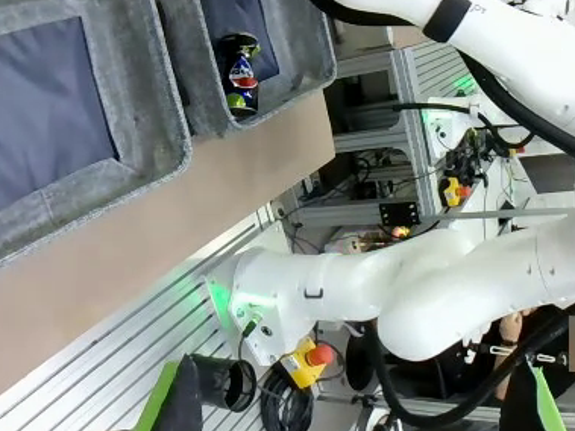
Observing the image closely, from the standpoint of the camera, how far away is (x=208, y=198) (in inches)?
28.12

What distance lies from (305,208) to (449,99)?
72.6 centimetres

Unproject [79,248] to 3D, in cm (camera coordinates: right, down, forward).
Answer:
(-21.7, 3.2, 54.6)

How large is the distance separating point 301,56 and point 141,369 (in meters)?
0.54

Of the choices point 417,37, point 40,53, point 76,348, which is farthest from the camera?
point 417,37

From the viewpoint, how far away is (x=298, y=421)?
1.07 meters

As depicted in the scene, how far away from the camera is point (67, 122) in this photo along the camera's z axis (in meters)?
0.53

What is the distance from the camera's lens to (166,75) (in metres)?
0.55

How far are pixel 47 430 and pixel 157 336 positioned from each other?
23.1 cm

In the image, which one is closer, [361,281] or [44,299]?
[44,299]

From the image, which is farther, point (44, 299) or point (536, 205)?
point (536, 205)

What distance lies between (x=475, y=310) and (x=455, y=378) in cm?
206.6

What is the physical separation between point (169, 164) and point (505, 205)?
2.44 metres

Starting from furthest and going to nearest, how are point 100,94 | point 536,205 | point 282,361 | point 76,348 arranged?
point 536,205
point 282,361
point 76,348
point 100,94

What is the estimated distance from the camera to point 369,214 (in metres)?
2.11

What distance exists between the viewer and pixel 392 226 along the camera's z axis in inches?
83.80

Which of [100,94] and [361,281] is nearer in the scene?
[100,94]

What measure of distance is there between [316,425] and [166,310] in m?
0.50

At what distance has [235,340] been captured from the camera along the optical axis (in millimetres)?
935

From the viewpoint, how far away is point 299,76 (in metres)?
0.86

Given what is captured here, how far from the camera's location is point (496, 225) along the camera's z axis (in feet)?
7.87

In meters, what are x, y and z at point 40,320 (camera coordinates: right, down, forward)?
(-0.245, 0.101, 0.500)

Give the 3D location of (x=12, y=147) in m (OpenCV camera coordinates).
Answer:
(-0.261, -0.066, 0.477)
